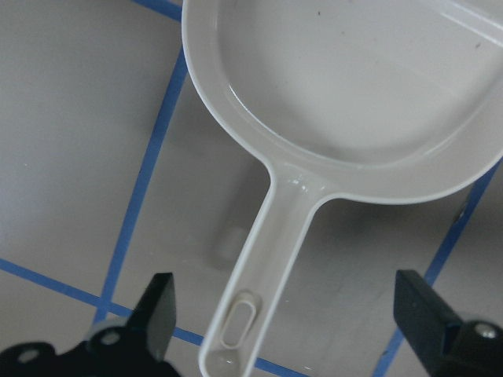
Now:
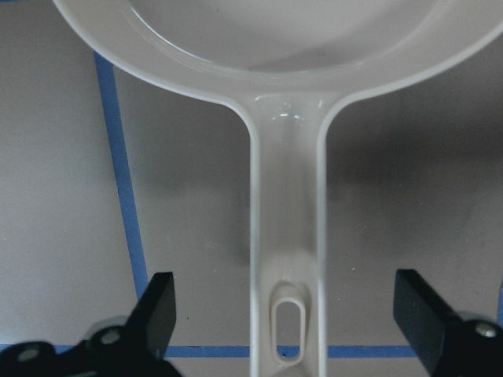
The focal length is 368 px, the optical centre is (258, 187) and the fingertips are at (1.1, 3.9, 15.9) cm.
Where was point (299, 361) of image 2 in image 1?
[236, 347]
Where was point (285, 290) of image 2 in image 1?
[247, 296]
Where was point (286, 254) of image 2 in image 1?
[258, 272]
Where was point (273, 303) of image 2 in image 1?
[236, 301]
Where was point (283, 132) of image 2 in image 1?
[291, 193]
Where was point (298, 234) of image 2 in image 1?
[271, 262]
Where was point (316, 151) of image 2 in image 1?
[306, 216]
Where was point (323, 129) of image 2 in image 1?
[317, 205]
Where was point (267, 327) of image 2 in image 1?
[224, 316]
